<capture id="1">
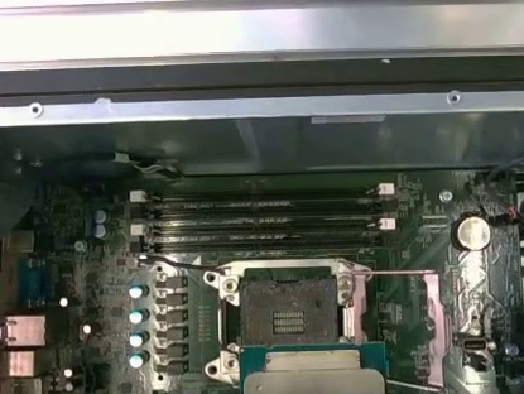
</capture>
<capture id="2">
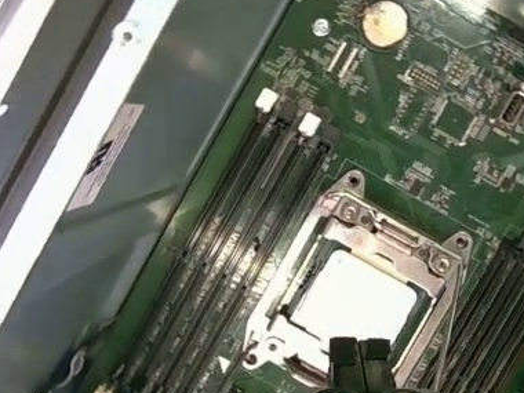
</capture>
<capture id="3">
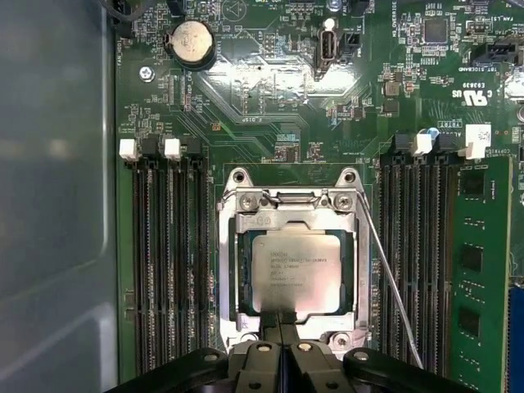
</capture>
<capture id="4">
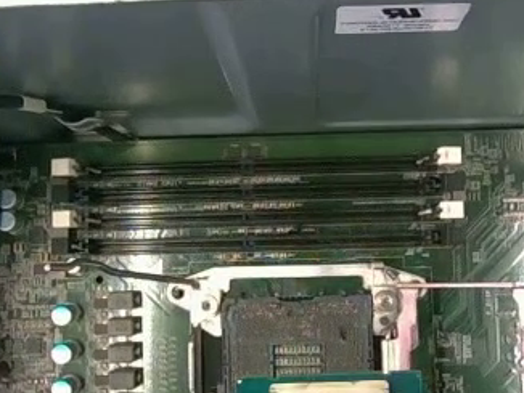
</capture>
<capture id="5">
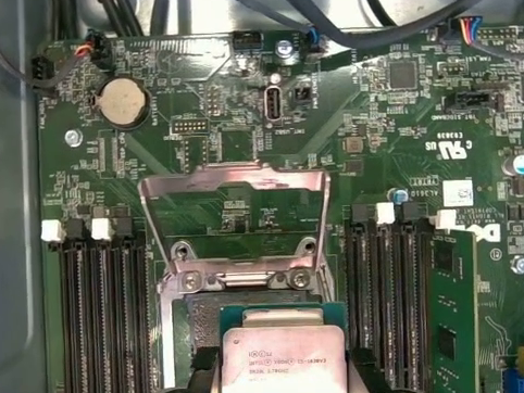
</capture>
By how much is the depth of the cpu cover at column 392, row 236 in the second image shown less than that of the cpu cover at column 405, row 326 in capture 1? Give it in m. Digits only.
0.059
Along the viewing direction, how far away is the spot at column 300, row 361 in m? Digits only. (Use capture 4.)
0.245
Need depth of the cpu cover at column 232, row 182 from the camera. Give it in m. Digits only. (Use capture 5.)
0.190
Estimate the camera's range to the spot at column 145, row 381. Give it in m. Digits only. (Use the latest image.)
0.188
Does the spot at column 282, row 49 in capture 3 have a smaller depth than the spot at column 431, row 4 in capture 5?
Yes
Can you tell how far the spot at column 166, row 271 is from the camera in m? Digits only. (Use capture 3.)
0.164
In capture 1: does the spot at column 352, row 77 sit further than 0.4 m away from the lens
No
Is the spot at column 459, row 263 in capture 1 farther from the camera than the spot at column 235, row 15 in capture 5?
Yes
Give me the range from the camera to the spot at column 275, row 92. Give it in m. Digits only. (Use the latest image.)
0.177
